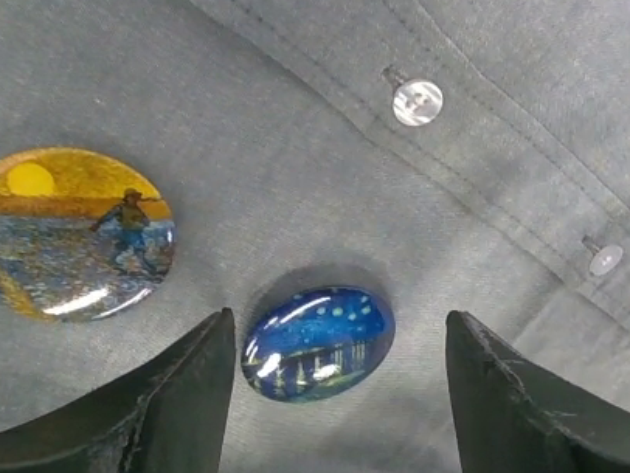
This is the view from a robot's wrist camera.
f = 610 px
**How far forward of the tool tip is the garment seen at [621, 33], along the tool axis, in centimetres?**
5.4 centimetres

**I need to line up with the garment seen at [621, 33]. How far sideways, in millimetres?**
Right by 70 millimetres

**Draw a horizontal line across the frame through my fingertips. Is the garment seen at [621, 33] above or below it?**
Above

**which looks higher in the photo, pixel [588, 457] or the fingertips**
The fingertips

